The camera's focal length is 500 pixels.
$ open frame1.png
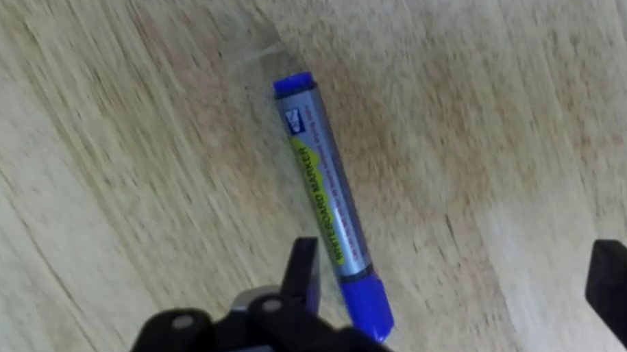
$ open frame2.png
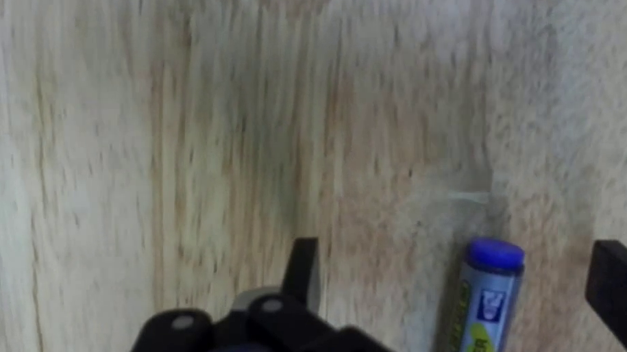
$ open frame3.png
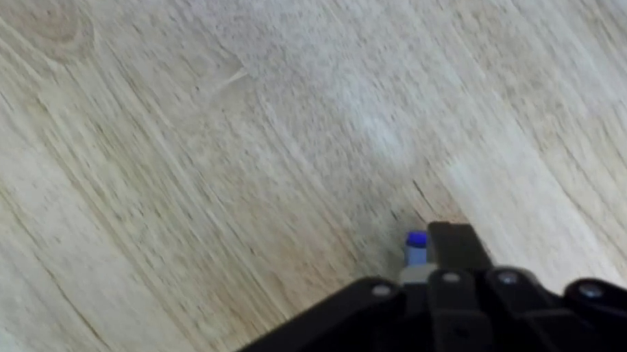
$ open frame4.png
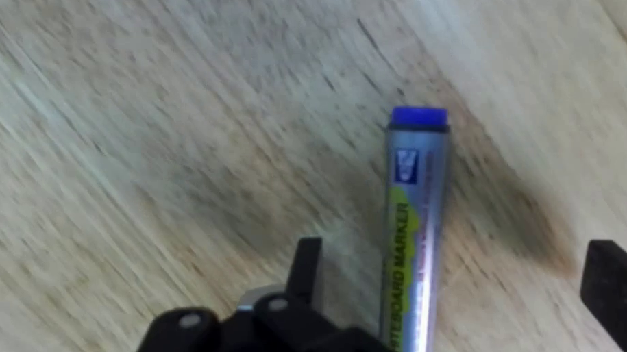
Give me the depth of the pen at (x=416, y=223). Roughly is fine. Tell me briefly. Approximately 15 centimeters.
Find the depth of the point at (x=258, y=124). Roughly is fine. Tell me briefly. The depth is 17 centimeters.
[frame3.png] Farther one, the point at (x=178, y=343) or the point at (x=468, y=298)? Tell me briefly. The farther one is the point at (x=178, y=343).
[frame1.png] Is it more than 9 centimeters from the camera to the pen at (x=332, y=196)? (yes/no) Yes
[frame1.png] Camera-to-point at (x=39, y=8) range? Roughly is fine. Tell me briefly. It's roughly 23 centimeters from the lens.
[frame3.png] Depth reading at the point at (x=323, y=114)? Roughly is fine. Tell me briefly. 27 centimeters from the camera.
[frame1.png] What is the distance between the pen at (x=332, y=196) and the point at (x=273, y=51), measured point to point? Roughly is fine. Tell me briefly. Roughly 7 centimeters in a straight line.
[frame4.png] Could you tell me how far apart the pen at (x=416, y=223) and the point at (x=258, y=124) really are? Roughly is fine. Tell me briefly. My estimate is 6 centimeters.
